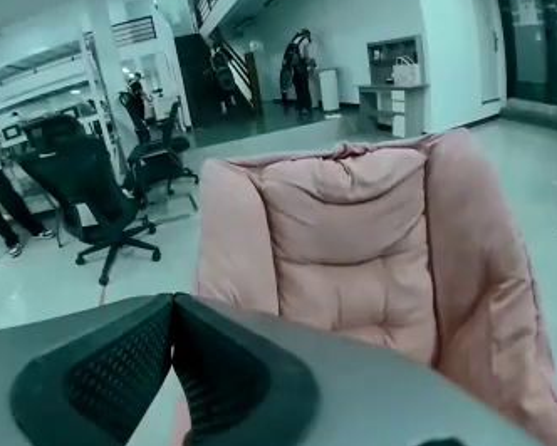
| the surface at <403, 86> distance to camera | 292 centimetres |
| depth at the surface at <140, 44> | 310 centimetres |
| the surface at <265, 10> vs the surface at <153, 238> depth delta | 253 centimetres |
| the surface at <403, 86> distance from the surface at <140, 44> | 402 centimetres |
| range to the surface at <287, 10> | 396 centimetres |
| the surface at <193, 198> range from camera | 238 centimetres |
